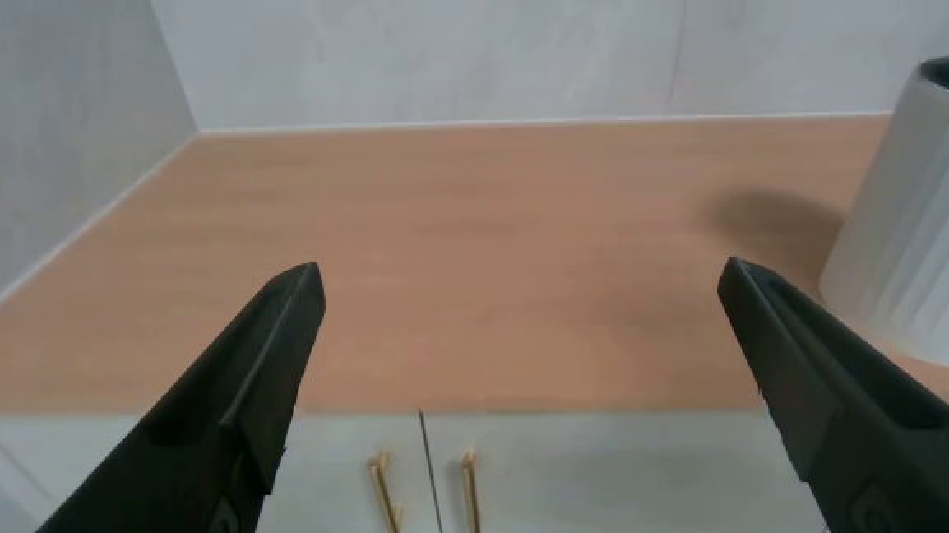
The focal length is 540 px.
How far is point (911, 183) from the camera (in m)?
0.383
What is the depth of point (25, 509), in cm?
52.4
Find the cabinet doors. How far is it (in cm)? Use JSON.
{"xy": [385, 504], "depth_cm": 48.6}
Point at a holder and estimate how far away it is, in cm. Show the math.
Position in the image: (931, 231)
Edge pixels: (916, 68), (916, 357)
Span in the image = 357 - 68 = 289 px
Actual span ≈ 22.3 cm
Distance from the camera = focal length * actual span / span in the image = 540 * 22.3 / 289 = 41.7 cm
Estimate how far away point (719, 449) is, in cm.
46.2
